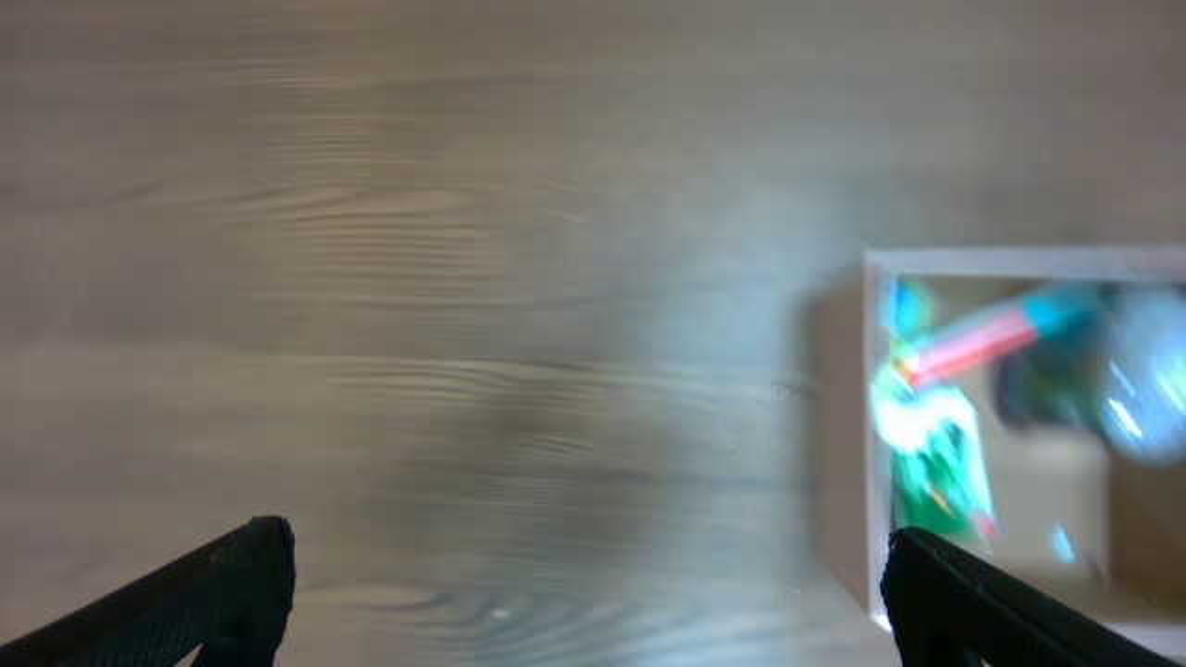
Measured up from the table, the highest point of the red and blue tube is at 7.3 cm.
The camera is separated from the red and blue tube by 35.2 cm.
